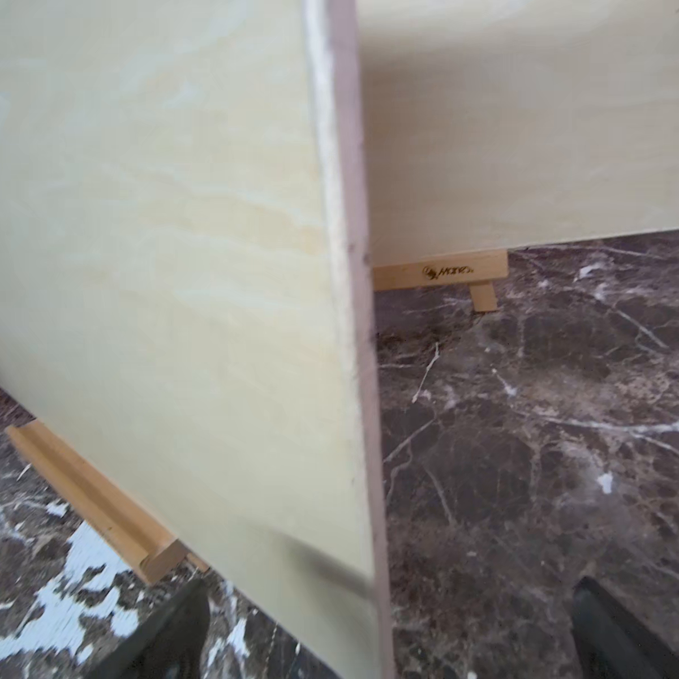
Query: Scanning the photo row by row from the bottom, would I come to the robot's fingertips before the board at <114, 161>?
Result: Yes.
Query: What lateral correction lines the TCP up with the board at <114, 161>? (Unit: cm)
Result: Something like 6.9 cm left.
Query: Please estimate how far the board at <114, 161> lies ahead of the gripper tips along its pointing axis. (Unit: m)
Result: Around 0.035 m to go.
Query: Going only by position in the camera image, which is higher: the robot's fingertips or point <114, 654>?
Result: The robot's fingertips are higher in the camera image.
